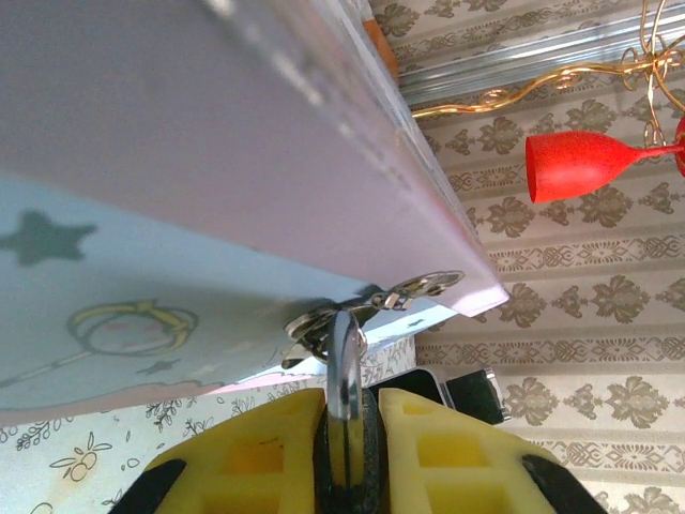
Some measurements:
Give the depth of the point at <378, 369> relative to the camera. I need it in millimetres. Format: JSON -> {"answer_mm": 428}
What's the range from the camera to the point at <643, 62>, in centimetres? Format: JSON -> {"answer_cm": 47.0}
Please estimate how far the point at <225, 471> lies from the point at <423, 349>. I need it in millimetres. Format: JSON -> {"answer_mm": 630}
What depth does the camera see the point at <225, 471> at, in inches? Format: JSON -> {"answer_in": 2.6}
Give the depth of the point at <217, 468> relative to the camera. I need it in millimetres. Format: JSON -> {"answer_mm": 64}
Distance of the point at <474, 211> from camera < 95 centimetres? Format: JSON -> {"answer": true}
